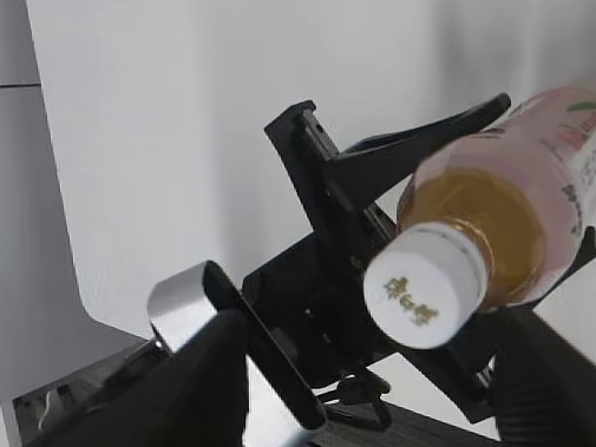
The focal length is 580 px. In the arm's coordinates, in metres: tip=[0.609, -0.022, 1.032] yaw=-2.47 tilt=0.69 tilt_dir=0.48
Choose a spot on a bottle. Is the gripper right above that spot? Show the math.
Bottle: at (529, 196)
Spot straight below the gripper: (407, 325)
Gap right in the image ~ 0.007 m
Gap up in the image ~ 0.022 m
Image right, in the arm's axes = (cos(yaw), sin(yaw)) = (cos(-2.47), sin(-2.47)) = (-0.783, -0.622)
Image up, in the arm's axes = (-sin(yaw), cos(yaw)) = (0.622, -0.783)
Move = gap right * image right + gap up * image up = 0.007 * (-0.783, -0.622) + 0.022 * (0.622, -0.783) = (0.008, -0.022) m
Goal = tip + move = (0.609, -0.022) + (0.008, -0.022) = (0.617, -0.044) m
Distance to move = sqrt(0.008**2 + (-0.022)**2) = 0.023 m
Lined up (within 0.02 m)? 0.023 >= 0.02, so no
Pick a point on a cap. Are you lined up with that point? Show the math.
Cap: at (423, 287)
Spot straight below the gripper: (407, 325)
Gap right in the image ~ 0.003 m
Gap up in the image ~ 0.010 m
Image right, in the arm's axes = (cos(yaw), sin(yaw)) = (cos(-2.47), sin(-2.47)) = (-0.783, -0.622)
Image up, in the arm's axes = (-sin(yaw), cos(yaw)) = (0.622, -0.783)
Move = gap right * image right + gap up * image up = 0.003 * (-0.783, -0.622) + 0.010 * (0.622, -0.783) = (0.004, -0.010) m
Goal = tip + move = (0.609, -0.022) + (0.004, -0.010) = (0.613, -0.032) m
Distance to move = sqrt(0.004**2 + (-0.010)**2) = 0.011 m
Lined up (within 0.02 m)? 0.011 < 0.02, so yes
